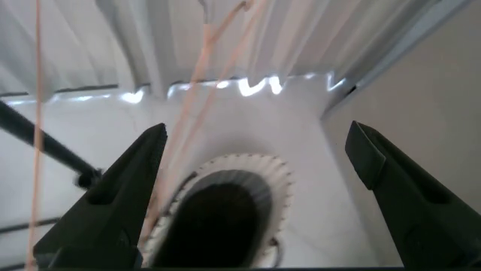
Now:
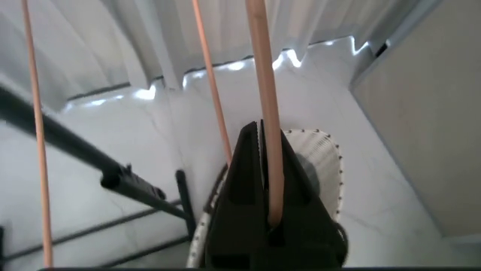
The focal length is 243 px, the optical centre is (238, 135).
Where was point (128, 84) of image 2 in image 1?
[116, 86]
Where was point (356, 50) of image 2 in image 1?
[331, 86]
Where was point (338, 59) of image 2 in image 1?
[314, 92]
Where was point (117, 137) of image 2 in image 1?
[98, 134]
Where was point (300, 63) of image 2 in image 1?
[279, 90]
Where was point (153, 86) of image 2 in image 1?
[140, 91]
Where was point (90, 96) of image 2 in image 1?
[78, 92]
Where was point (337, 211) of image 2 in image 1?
[278, 230]
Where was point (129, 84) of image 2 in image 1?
[117, 86]
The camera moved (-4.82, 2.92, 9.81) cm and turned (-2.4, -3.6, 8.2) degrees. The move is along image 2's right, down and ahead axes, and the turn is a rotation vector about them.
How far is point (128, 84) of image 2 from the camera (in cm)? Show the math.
Same point in image 1: (116, 86)
Lens distortion: small
Corrected for the turn = (116, 86) rotated by (2.4, 3.6, -8.2) degrees = (127, 93)
Disparity in y = 93 - 84 = 9 px, too small to triangulate
Depth by eye ~ 116.8 cm
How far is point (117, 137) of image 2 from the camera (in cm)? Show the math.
Same point in image 1: (98, 134)
Lens distortion: small
Corrected for the turn = (98, 134) rotated by (2.4, 3.6, -8.2) degrees = (118, 142)
Disparity in y = 142 - 137 = 5 px, too small to triangulate
Depth by eye ~ 109.7 cm
